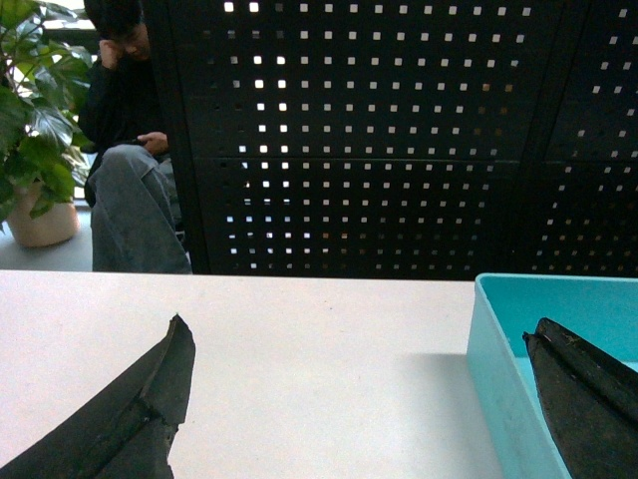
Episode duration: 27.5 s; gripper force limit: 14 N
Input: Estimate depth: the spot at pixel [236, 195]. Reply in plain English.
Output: Around 75.6 cm.
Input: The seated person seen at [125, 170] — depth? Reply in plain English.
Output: 100.6 cm.
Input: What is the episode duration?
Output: The episode duration is 27.5 s.
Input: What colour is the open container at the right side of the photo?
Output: Teal
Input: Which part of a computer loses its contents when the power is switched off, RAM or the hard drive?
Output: RAM
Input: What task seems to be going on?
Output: Unclear; the gripper is open and holding nothing
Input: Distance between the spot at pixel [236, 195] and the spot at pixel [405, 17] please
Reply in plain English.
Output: I get 40.8 cm.
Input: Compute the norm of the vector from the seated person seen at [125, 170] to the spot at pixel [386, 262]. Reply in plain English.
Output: Close to 68.9 cm.
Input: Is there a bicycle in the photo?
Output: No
